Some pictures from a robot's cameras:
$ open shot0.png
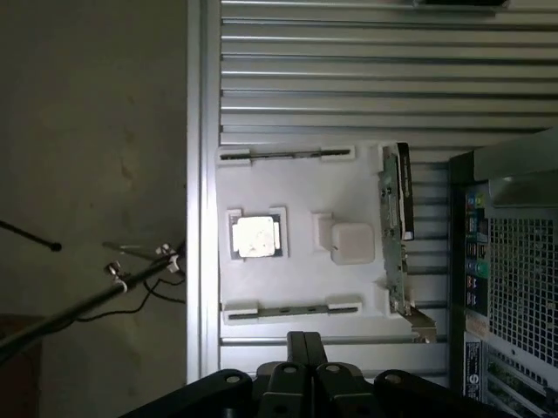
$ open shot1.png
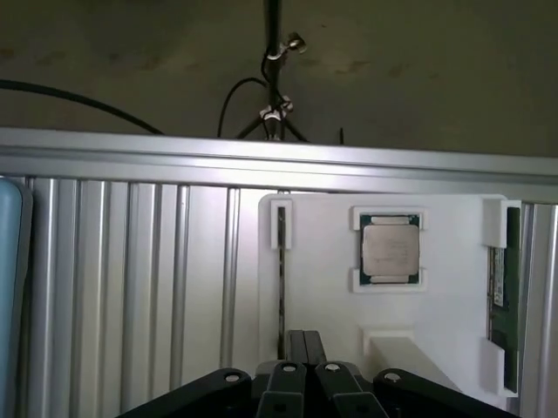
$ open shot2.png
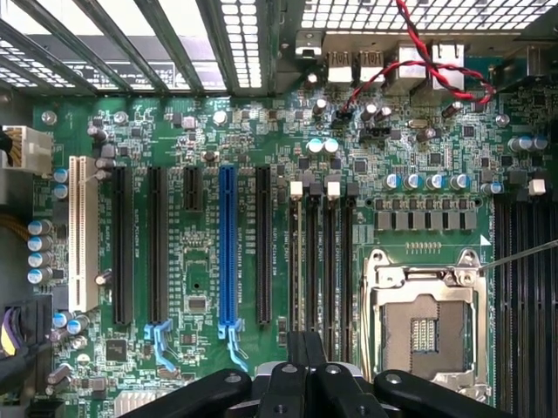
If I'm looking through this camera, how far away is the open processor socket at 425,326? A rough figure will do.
20 centimetres

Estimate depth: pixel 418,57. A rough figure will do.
18 centimetres

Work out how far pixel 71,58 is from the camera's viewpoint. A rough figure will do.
20 centimetres

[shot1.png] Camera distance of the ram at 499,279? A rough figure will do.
26 centimetres

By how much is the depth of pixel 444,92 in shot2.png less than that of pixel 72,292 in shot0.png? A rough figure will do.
106 centimetres

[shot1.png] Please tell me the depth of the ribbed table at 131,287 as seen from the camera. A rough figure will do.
27 centimetres

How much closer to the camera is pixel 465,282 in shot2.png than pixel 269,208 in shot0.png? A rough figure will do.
17 centimetres

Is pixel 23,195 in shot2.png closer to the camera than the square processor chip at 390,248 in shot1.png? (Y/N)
Y

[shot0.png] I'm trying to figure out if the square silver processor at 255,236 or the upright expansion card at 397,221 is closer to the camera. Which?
The upright expansion card

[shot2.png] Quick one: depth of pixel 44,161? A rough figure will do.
19 centimetres

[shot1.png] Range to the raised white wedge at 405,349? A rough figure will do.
24 centimetres

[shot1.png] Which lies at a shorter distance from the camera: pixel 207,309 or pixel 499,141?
Pixel 207,309

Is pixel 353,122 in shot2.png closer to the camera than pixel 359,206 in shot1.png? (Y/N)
Y

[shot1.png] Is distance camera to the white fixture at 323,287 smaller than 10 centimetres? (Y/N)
N

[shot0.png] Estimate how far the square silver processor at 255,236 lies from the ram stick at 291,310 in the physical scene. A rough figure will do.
9 centimetres

